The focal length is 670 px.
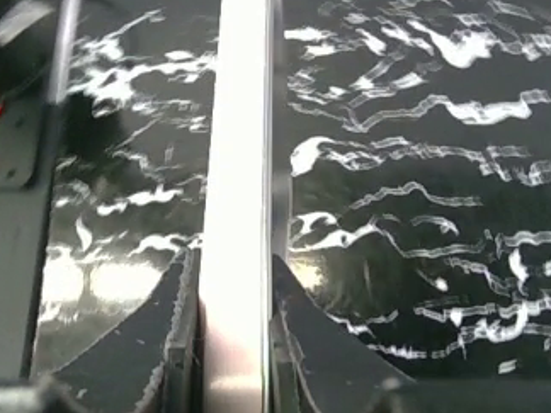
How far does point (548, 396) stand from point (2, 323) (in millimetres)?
441

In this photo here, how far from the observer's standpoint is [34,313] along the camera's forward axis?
431 millimetres

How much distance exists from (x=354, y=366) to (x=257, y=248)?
3.4cm

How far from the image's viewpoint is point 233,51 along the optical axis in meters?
0.139

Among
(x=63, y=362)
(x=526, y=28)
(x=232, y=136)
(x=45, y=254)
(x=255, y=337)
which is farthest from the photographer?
(x=526, y=28)

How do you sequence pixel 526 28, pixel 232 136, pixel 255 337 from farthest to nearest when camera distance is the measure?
1. pixel 526 28
2. pixel 232 136
3. pixel 255 337

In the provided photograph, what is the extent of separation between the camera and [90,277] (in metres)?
0.437

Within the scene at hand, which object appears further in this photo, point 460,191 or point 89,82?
point 89,82

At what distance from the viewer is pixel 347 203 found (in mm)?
441

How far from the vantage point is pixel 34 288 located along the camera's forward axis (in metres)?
0.435

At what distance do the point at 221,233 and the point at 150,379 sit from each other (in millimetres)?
43

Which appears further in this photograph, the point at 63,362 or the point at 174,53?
the point at 174,53

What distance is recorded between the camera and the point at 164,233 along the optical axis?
0.443 metres

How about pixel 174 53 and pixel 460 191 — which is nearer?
pixel 460 191

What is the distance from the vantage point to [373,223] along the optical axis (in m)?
0.435

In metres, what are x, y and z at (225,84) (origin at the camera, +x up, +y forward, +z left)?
(0.025, 0.135, 0.010)

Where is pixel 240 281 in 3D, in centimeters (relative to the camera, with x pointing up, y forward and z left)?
(-1.2, 11.0, 0.6)

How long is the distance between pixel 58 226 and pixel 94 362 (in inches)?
15.19

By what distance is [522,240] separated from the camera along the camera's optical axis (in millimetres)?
424

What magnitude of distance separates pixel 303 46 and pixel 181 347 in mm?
420

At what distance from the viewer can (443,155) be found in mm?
448

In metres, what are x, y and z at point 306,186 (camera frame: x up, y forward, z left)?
(0.014, 0.448, -0.021)

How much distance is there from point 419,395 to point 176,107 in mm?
457
